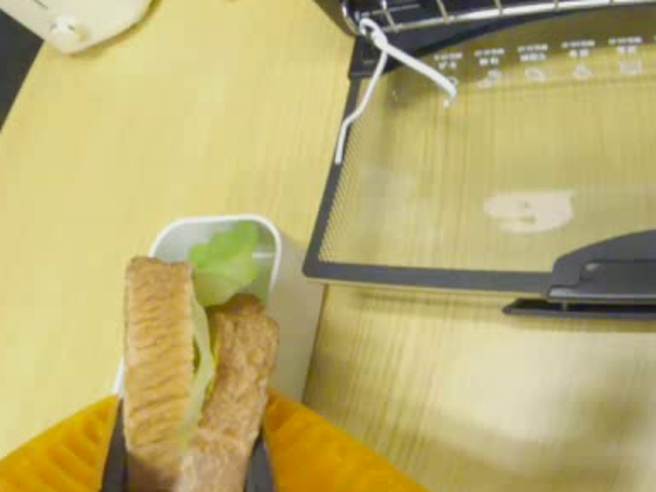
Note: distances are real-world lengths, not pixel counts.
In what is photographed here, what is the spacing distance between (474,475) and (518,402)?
0.122ft

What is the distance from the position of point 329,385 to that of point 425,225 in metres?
0.09

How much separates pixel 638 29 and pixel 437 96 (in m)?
0.12

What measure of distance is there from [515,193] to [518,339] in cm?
7.4

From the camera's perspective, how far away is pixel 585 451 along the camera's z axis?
18.8 cm

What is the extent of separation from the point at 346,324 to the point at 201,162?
16.1cm

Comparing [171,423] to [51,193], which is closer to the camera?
[171,423]

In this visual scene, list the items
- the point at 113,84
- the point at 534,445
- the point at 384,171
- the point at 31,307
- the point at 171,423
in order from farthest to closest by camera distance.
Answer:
1. the point at 113,84
2. the point at 31,307
3. the point at 384,171
4. the point at 534,445
5. the point at 171,423

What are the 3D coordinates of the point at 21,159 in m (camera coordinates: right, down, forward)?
(-0.287, -0.092, 0.464)

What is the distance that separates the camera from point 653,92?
0.735 feet

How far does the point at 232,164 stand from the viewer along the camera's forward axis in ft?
1.08

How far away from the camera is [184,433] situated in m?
0.11

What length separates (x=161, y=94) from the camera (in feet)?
1.29

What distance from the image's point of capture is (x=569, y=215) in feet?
0.75

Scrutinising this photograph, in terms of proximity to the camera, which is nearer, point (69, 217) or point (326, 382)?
point (326, 382)

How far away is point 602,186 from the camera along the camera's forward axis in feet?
0.74

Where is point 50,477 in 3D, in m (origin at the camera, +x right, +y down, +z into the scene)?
(-0.050, 0.054, 0.091)

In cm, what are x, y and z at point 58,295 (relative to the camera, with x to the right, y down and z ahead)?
(-18.6, 4.3, 35.9)

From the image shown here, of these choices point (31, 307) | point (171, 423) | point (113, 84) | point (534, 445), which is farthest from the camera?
point (113, 84)

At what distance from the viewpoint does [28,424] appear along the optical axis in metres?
0.32

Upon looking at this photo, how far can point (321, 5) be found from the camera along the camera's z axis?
0.24 meters

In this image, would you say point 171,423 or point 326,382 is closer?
point 171,423
